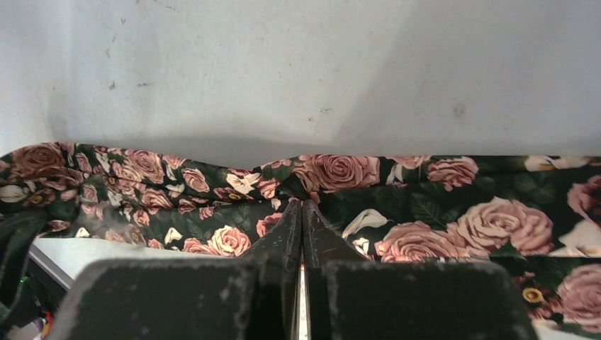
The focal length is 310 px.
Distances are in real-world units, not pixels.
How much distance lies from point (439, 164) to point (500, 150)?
0.025 m

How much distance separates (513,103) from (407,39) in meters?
0.046

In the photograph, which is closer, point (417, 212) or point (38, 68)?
point (417, 212)

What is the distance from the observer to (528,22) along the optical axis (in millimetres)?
102

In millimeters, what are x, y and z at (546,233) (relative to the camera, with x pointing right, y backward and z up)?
(83, -103, -22)

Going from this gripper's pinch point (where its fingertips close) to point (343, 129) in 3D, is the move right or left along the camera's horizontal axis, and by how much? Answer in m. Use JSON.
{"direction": "right", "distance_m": 0.020}

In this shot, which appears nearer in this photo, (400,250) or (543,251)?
(543,251)

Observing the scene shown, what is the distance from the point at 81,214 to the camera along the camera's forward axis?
0.828ft

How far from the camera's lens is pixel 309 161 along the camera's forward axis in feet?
0.462

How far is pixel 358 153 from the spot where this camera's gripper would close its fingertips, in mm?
38

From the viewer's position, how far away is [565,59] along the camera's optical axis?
10.1 cm

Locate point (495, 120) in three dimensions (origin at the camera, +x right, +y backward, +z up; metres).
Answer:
(0.073, -0.115, 0.019)

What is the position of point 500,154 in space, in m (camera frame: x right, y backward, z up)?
(0.077, -0.118, 0.006)

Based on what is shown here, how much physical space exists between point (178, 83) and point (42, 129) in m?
0.179

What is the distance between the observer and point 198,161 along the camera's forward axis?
0.629 ft

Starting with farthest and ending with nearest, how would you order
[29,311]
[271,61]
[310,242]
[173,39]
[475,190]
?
[29,311]
[173,39]
[271,61]
[475,190]
[310,242]

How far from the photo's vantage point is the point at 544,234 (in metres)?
0.103

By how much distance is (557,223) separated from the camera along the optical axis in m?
0.101

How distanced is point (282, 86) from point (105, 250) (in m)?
0.245

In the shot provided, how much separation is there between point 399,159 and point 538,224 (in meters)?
0.052

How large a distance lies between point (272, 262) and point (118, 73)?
0.191 meters

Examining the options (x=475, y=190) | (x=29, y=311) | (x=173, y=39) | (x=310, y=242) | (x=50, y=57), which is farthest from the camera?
(x=29, y=311)

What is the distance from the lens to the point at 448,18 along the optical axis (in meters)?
0.112

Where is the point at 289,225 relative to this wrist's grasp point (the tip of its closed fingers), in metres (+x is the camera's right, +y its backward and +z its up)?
(-0.004, 0.042, -0.001)

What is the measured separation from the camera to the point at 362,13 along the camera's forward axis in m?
0.125

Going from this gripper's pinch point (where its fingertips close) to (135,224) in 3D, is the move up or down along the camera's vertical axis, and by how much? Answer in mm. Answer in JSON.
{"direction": "down", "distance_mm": 22}
